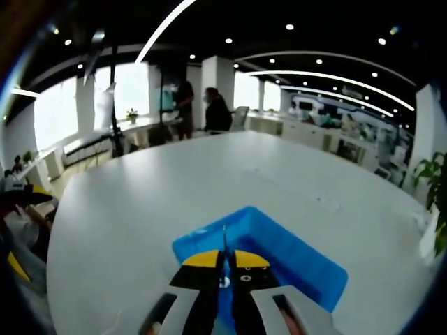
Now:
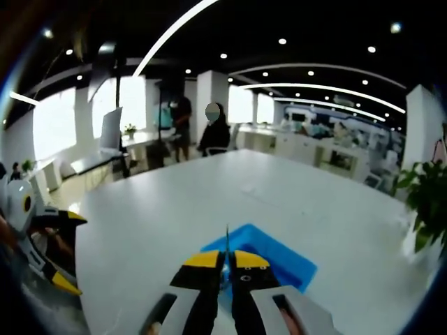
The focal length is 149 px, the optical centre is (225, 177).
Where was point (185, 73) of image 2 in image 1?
[189, 58]
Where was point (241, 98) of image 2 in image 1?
[247, 84]
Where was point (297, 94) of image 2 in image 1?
[305, 83]
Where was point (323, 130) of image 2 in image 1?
[330, 120]
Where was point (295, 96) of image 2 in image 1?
[303, 85]
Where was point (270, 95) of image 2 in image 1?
[277, 83]
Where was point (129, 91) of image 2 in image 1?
[131, 76]
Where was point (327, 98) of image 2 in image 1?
[335, 88]
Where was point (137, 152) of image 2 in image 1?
[140, 137]
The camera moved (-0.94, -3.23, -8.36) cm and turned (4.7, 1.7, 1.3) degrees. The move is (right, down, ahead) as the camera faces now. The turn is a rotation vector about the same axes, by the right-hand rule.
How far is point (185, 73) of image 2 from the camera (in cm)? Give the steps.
Same point in image 1: (189, 58)
Lens distortion: too large to triangulate
Depth by eye ≈ 334.3 cm
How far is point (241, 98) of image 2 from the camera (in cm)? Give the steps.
Same point in image 1: (247, 84)
Lens distortion: too large to triangulate
Depth by eye ≈ 464.5 cm
